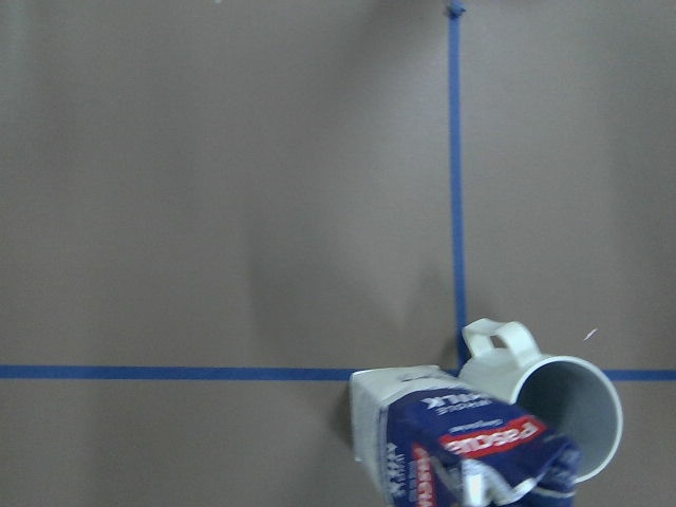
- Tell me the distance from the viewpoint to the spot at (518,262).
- 44.0 centimeters
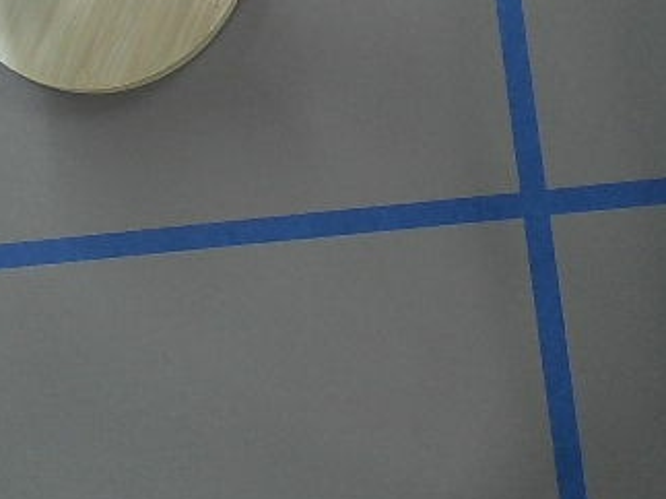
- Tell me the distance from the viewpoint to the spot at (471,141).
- 37.5 centimeters
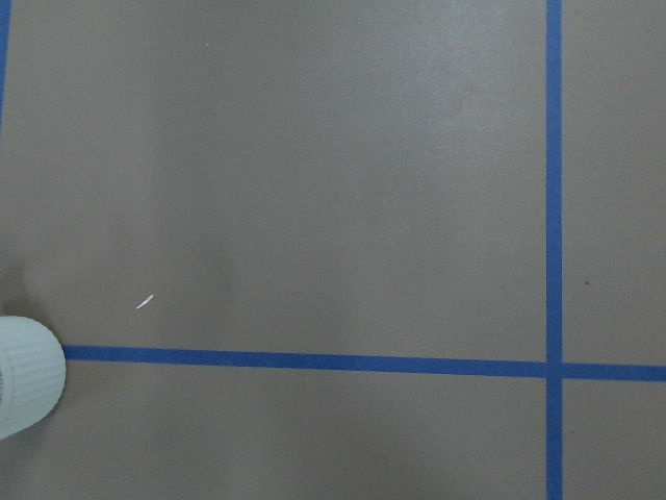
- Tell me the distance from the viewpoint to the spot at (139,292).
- 33.2 centimeters
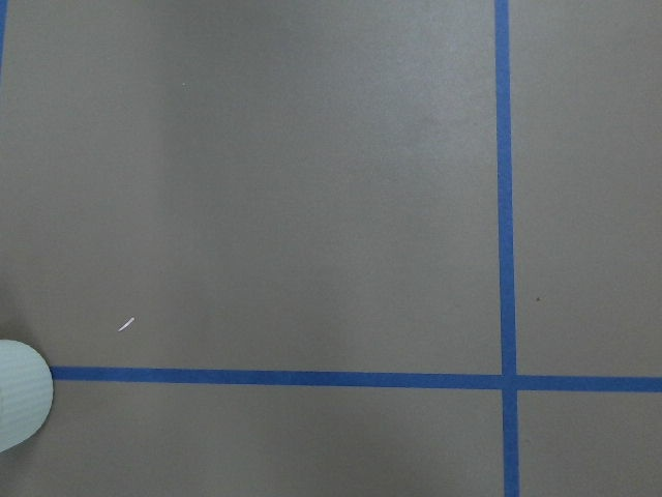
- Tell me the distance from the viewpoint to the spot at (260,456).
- 33.5 centimeters
